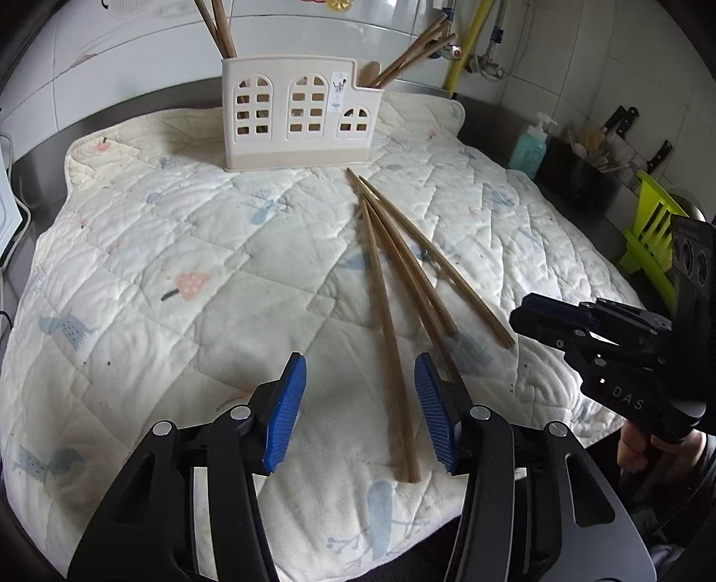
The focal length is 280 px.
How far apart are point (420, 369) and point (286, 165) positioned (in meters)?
0.294

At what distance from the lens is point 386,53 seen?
0.378 meters

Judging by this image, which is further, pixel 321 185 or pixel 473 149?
pixel 473 149

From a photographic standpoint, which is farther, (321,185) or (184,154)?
(184,154)

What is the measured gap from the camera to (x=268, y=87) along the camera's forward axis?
8.85 inches

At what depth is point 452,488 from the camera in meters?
0.111

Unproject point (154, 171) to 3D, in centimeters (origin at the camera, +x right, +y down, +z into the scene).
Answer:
(-28.7, -16.4, 27.8)

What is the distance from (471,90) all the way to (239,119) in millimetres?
553

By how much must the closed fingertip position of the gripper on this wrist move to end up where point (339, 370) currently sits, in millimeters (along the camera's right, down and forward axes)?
(-12, 11, 21)

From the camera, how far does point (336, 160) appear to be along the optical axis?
0.326 metres

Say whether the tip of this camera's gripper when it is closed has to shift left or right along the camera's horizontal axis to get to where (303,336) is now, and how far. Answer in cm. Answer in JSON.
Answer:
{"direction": "left", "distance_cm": 3.4}

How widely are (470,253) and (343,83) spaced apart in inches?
9.21

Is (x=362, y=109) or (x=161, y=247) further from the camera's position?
(x=362, y=109)

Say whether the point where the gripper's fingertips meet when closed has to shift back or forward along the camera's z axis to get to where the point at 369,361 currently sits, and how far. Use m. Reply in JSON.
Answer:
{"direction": "forward", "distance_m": 0.028}

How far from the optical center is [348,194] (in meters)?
0.280

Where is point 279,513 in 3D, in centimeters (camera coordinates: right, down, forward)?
(-3.8, 10.4, 9.2)

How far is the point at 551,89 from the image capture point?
40.2 centimetres

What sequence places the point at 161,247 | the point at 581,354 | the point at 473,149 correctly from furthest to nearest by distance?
1. the point at 473,149
2. the point at 161,247
3. the point at 581,354

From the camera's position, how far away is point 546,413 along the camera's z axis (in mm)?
145

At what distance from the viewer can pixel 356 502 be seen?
10.2 cm

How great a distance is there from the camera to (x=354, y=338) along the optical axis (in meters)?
0.168

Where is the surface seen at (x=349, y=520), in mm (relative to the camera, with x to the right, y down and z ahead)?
(-5, 108, 95)

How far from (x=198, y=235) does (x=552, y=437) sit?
26.0cm

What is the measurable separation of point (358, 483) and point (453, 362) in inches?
3.57

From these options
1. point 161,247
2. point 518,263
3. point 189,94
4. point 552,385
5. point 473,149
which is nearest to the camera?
point 552,385

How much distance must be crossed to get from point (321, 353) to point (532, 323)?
0.132 metres

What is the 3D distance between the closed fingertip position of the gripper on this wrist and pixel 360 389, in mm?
25
